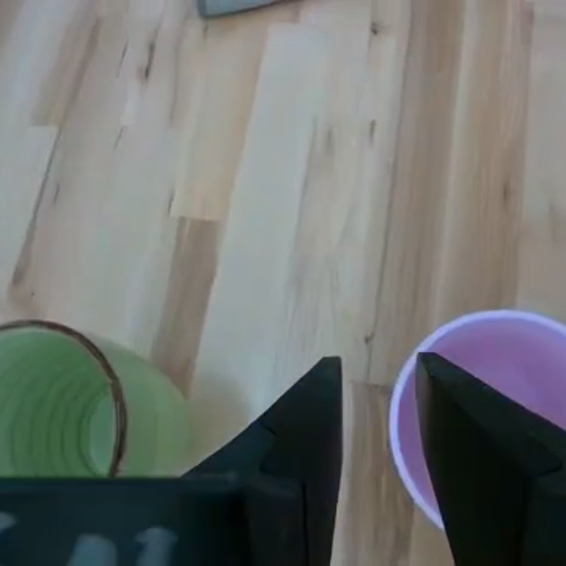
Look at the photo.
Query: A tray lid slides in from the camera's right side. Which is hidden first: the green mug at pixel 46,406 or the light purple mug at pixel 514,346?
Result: The light purple mug
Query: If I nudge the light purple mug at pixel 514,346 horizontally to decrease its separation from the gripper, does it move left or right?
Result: Left
